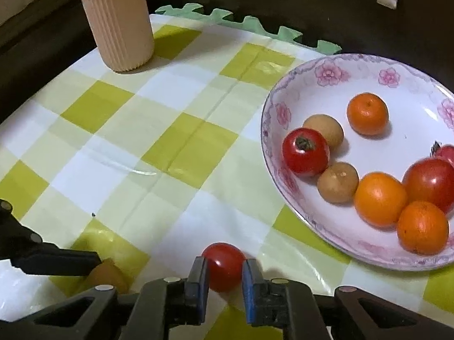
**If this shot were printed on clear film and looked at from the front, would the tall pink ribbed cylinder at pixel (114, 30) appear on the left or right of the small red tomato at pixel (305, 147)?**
Left.

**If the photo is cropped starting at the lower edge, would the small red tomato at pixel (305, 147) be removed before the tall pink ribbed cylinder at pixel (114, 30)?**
Yes.

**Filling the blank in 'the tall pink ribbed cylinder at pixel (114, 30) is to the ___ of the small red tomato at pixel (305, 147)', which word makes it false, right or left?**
Right.

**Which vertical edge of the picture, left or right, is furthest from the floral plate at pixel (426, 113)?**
Left.

